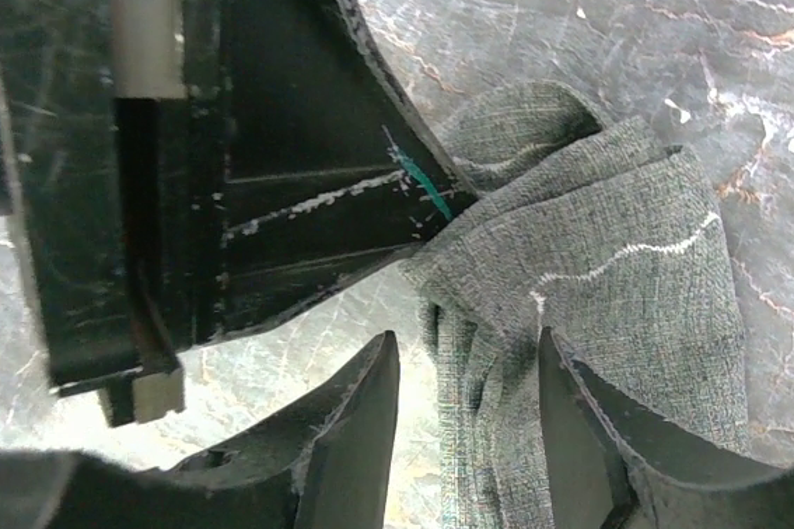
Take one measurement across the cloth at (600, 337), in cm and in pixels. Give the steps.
Actual size ≈ 8.4 cm
Edges: (434, 360), (739, 319)
Apparent size = √((739 − 434)² + (360 − 319)²) = 308 px
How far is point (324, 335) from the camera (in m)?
0.206
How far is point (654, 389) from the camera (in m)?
0.162
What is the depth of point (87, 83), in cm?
6.4
